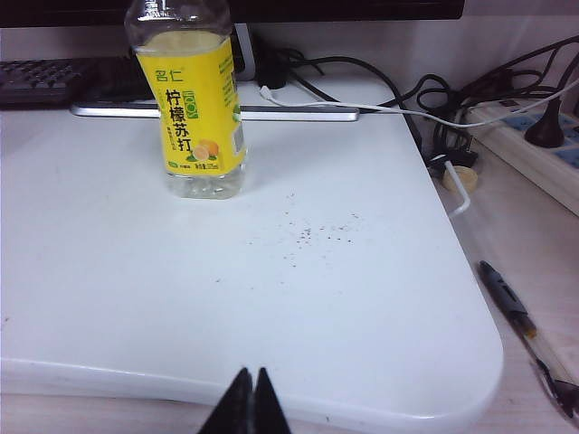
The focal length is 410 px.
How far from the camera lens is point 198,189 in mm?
305

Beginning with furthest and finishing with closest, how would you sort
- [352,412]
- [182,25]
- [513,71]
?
[513,71] > [182,25] > [352,412]

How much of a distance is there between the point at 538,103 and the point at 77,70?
21.69 inches

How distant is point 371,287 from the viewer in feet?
0.759

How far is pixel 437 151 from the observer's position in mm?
471

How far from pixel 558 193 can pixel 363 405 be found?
0.315 m

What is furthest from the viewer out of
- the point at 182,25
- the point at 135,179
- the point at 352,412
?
the point at 135,179

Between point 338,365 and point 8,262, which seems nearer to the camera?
point 338,365

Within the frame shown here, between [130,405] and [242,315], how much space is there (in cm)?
7.3

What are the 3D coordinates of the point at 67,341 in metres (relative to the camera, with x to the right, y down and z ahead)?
(-0.115, 0.064, 0.209)

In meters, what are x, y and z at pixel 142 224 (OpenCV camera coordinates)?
(-0.106, 0.006, 0.288)

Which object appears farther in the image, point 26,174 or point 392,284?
point 26,174

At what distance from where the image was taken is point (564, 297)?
292 mm

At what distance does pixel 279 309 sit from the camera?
22.2 centimetres

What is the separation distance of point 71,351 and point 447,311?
0.191 meters

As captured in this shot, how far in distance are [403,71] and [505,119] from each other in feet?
0.472

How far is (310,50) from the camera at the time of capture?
1.721 feet

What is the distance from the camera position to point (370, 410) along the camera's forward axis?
177 millimetres

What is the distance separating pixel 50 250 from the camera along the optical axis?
267 mm

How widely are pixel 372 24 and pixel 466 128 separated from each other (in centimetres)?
17.1

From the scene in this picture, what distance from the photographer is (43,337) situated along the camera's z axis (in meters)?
0.211

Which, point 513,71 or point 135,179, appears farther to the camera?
point 513,71

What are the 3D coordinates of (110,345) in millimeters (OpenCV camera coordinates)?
(-92, 65, 206)
